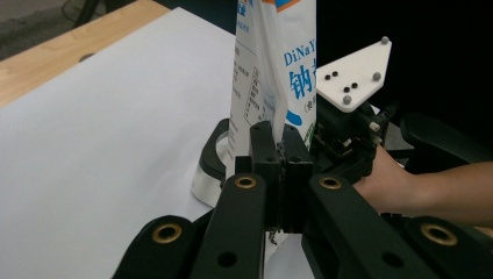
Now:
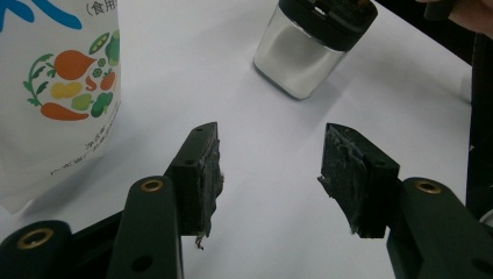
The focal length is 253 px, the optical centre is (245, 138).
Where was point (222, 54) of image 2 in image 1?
[163, 191]
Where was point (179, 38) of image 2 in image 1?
[123, 190]
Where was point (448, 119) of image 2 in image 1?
hidden
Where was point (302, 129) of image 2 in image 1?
hidden
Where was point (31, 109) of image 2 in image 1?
out of view
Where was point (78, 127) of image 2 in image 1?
out of view
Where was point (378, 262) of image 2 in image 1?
out of view
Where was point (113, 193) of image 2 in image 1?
out of view
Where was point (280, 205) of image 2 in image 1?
out of view
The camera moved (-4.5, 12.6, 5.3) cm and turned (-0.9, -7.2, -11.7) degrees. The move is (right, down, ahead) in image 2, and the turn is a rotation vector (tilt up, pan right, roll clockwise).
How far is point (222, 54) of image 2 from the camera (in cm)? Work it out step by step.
Same point in image 1: (163, 191)
Lens distortion: small
Without the rotation = (163, 191) rotated by (0.9, 7.2, 11.7) degrees = (189, 171)
Parallax in y = 171 − 54 = 117 px
Pixels from centre = 171 − 138 = 33 px
Depth = (focal length × move down − pixels from centre × move ahead) / parallax = (253 × 12.6 − 33 × 5.3) / 117 = (3187.8 − 174.9) / 117 = 3012.9 / 117 = 25.8 cm
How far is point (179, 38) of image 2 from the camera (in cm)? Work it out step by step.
Same point in image 1: (123, 190)
Lens distortion: small
Without the rotation = (123, 190) rotated by (0.9, 7.2, 11.7) degrees = (153, 162)
Parallax in y = 162 − 38 = 124 px
Pixels from centre = 162 − 138 = 24 px
Depth = (focal length × move down − pixels from centre × move ahead) / parallax = (253 × 12.6 − 24 × 5.3) / 124 = (3187.8 − 127.2) / 124 = 3060.6 / 124 = 24.7 cm
